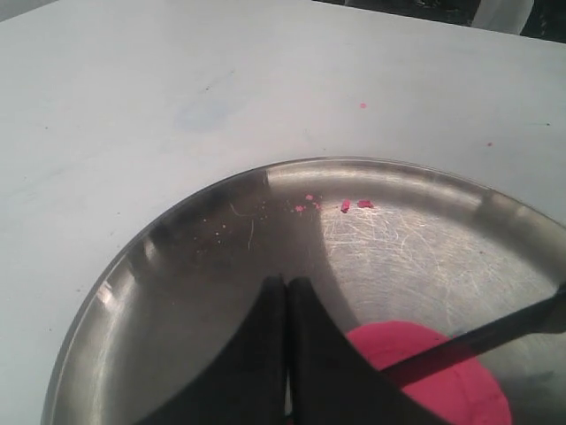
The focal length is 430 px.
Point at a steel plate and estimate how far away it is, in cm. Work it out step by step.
Position in the image: (447, 256)
Edge pixels: (70, 329), (524, 205)
Apparent size = √((524 − 70)² + (329 − 205)²) = 471 px
Actual size ≈ 23.9 cm
Distance = focal length × actual size / apparent size = 430 × 23.9 / 471 = 21.8 cm
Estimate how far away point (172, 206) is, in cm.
24.2
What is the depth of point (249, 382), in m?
0.07
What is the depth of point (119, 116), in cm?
34.2
